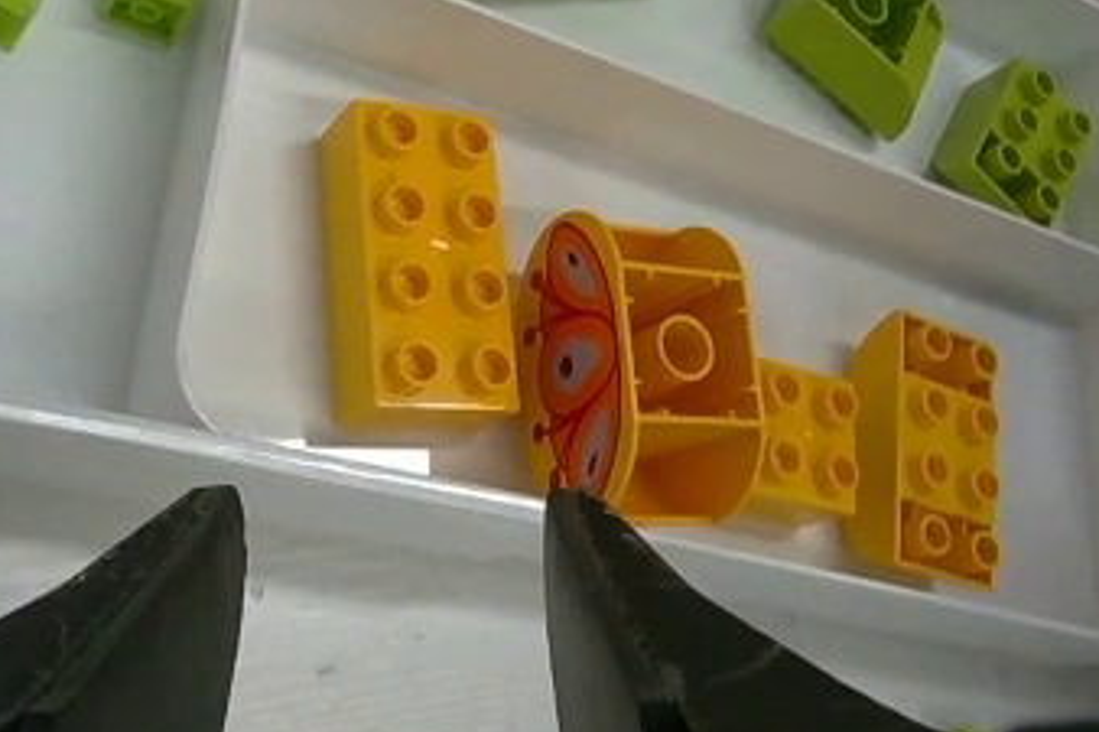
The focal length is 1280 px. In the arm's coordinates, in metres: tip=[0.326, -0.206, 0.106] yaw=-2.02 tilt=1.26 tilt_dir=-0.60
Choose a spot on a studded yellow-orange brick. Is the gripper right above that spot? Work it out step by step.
Studded yellow-orange brick: at (411, 196)
Going straight down, the gripper lands at: (197, 629)
Gap right in the picture ≈ 0.030 m
Gap up in the picture ≈ 0.082 m
Picture right, in the arm's axes = (cos(yaw), sin(yaw)) = (cos(-2.02), sin(-2.02)) = (-0.434, -0.901)
Picture up, in the arm's axes = (-sin(yaw), cos(yaw)) = (0.901, -0.434)
Move = gap right × picture right + gap up × picture up = 0.030 × (-0.434, -0.901) + 0.082 × (0.901, -0.434) = (0.061, -0.063) m
Target = tip + move = (0.326, -0.206) + (0.061, -0.063) = (0.387, -0.269) m
Length of the move = √(0.061² + (-0.063)²) = 0.088 m
Lined up (within 0.02 m)? 0.088 ≥ 0.02, so no
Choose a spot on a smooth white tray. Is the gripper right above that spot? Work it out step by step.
Smooth white tray: at (56, 235)
Going straight down, the gripper lands at: (197, 629)
Gap right in the picture ≈ -0.033 m
Gap up in the picture ≈ 0.072 m
Picture right, in the arm's axes = (cos(yaw), sin(yaw)) = (cos(-2.02), sin(-2.02)) = (-0.434, -0.901)
Picture up, in the arm's axes = (-sin(yaw), cos(yaw)) = (0.901, -0.434)
Move = gap right × picture right + gap up × picture up = -0.033 × (-0.434, -0.901) + 0.072 × (0.901, -0.434) = (0.079, -0.002) m
Target = tip + move = (0.326, -0.206) + (0.079, -0.002) = (0.405, -0.208) m
Length of the move = √(0.079² + (-0.002)²) = 0.079 m
Lined up (within 0.02 m)? 0.079 ≥ 0.02, so no
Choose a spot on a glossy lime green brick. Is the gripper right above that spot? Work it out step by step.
Glossy lime green brick: at (853, 17)
Going straight down, the gripper lands at: (197, 629)
Gap right in the picture ≈ 0.153 m
Gap up in the picture ≈ 0.161 m
Picture right, in the arm's axes = (cos(yaw), sin(yaw)) = (cos(-2.02), sin(-2.02)) = (-0.434, -0.901)
Picture up, in the arm's axes = (-sin(yaw), cos(yaw)) = (0.901, -0.434)
Move = gap right × picture right + gap up × picture up = 0.153 × (-0.434, -0.901) + 0.161 × (0.901, -0.434) = (0.079, -0.208) m
Target = tip + move = (0.326, -0.206) + (0.079, -0.208) = (0.405, -0.414) m
Length of the move = √(0.079² + (-0.208)²) = 0.222 m
Lined up (within 0.02 m)? 0.222 ≥ 0.02, so no
